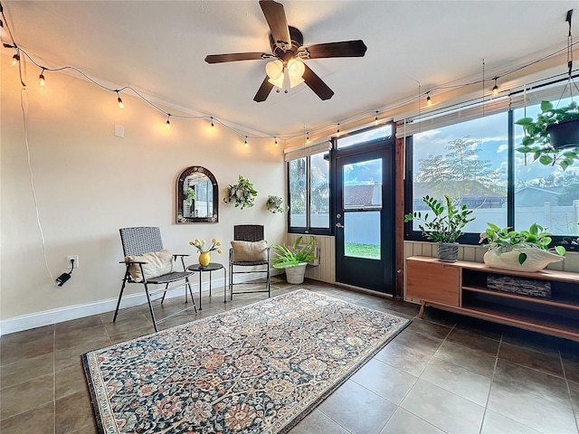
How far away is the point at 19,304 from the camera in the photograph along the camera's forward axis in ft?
7.64

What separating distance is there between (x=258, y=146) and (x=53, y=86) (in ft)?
8.58

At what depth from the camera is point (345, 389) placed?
1.53 metres

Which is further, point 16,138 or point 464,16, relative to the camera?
point 16,138

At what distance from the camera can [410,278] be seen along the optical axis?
8.86ft

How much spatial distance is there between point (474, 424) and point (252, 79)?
10.7ft

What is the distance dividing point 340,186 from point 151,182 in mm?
2744

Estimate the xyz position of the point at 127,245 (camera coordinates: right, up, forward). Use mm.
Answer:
(-1782, -313, 2645)

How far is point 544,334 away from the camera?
2.22m

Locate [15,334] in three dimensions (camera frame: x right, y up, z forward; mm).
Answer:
(-2561, -1096, 2256)

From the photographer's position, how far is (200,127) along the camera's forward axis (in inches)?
141

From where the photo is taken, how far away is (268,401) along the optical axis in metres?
1.41

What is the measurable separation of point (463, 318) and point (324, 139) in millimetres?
3042

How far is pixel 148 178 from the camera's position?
3098 millimetres

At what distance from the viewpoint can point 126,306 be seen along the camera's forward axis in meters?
2.90

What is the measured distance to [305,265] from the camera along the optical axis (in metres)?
4.02

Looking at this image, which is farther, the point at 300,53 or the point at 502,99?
the point at 502,99

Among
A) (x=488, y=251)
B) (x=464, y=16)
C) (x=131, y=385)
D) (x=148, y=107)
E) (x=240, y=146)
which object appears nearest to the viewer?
(x=131, y=385)

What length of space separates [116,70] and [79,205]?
1494mm

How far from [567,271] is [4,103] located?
5353 mm

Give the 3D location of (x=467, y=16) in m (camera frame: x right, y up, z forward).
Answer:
(1.35, 1.52, 1.83)

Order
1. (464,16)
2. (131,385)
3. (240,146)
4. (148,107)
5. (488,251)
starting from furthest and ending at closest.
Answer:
1. (240,146)
2. (148,107)
3. (488,251)
4. (464,16)
5. (131,385)

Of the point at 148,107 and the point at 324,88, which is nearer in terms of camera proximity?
the point at 324,88
